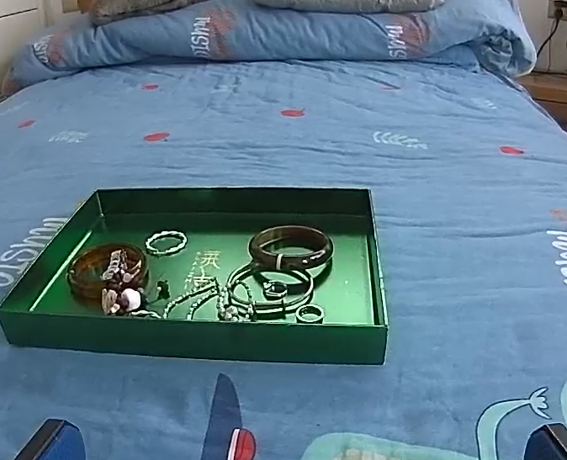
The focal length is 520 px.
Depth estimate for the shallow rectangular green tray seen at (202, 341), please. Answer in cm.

35.1 cm

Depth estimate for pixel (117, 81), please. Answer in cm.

129.5 cm

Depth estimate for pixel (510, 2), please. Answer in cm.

147.6 cm

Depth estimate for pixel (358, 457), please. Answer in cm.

28.0 cm

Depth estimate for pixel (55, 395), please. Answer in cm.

32.9 cm

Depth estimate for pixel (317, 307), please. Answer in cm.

40.1 cm

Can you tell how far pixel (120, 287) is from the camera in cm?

41.8 cm

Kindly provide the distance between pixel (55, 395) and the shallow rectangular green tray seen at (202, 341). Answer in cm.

11.5 cm

